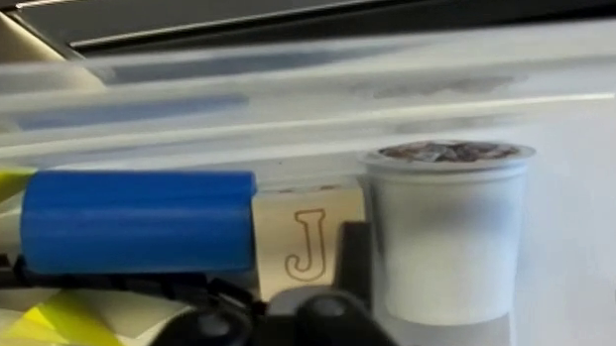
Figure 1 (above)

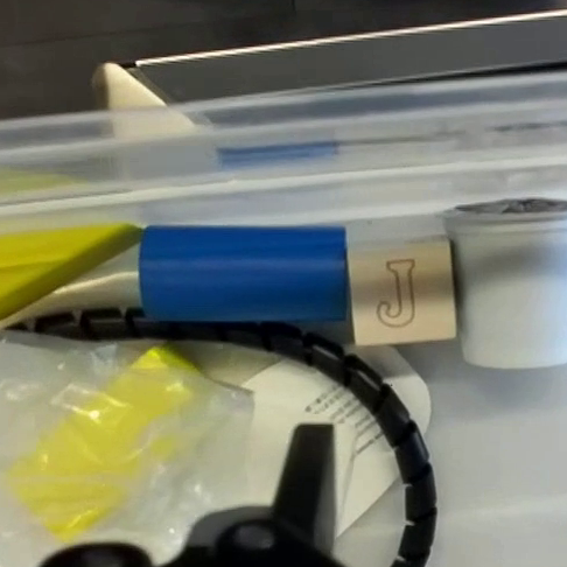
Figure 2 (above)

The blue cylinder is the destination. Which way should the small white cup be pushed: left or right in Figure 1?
left
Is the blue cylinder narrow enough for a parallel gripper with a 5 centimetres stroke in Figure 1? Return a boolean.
true
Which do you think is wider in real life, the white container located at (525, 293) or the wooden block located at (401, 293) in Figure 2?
the white container
